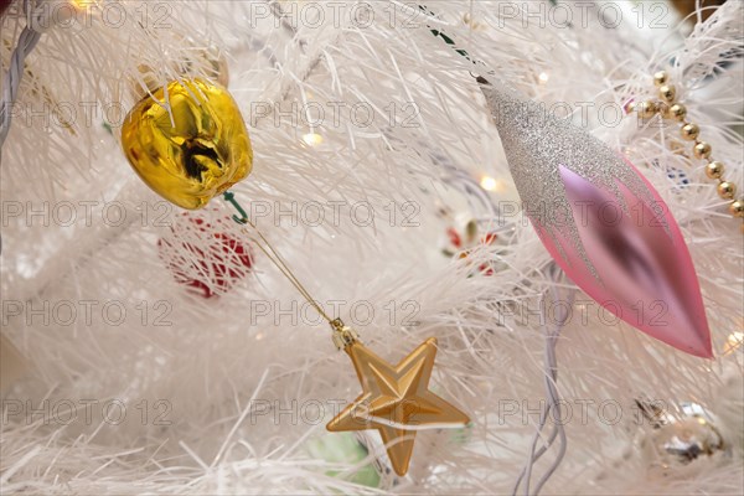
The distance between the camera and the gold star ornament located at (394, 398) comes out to 0.420 m.
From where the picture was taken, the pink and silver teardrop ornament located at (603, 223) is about 0.382 m away.
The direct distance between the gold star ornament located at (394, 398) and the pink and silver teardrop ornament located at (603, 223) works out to 0.102 m.
